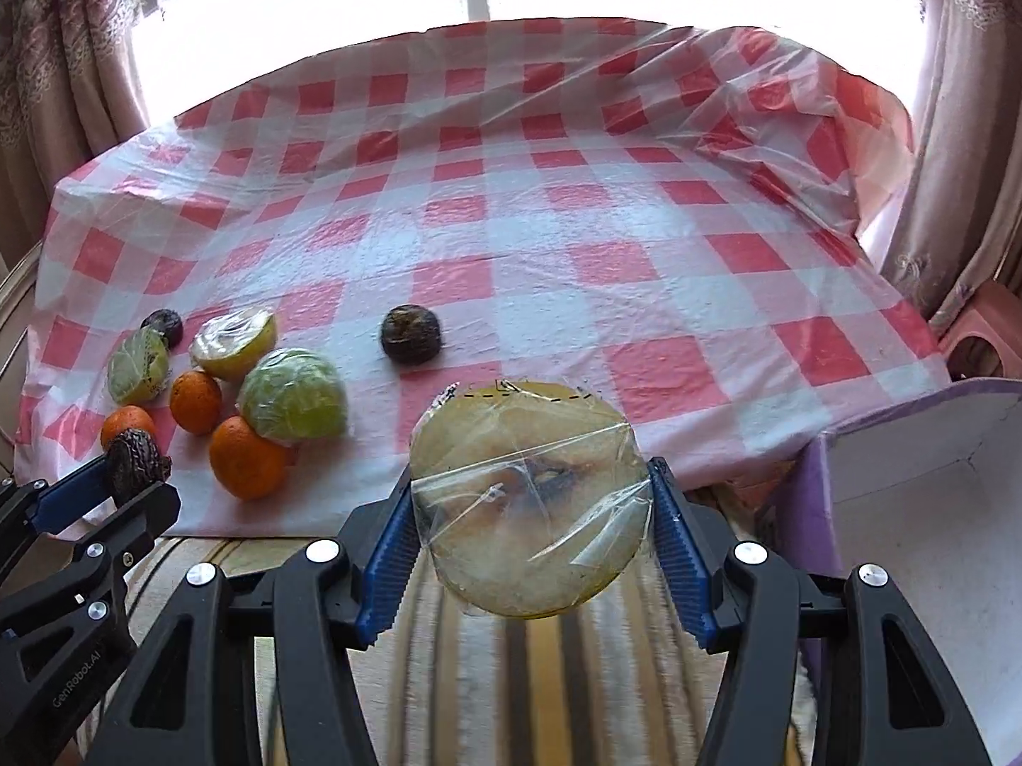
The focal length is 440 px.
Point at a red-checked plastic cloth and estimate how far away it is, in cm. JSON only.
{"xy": [623, 210], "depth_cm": 35.8}
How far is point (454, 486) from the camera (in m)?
0.098
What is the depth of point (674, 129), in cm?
48.4
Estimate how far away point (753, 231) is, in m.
0.330
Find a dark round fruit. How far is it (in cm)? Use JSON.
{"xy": [411, 328], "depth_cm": 23.4}
